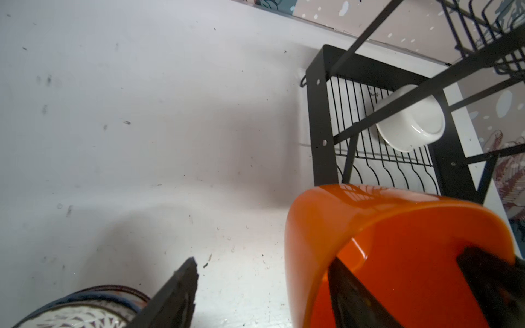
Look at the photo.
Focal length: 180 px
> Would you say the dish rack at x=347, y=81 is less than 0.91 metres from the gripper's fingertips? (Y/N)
Y
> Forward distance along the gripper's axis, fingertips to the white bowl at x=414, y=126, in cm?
Approximately 22.5 centimetres.
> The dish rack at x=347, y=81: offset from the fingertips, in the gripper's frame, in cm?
Shift 18.2 centimetres to the right, 5.2 centimetres up and 34.5 centimetres forward.
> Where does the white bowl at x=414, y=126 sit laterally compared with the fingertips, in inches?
Looks like 9.9 inches to the right.
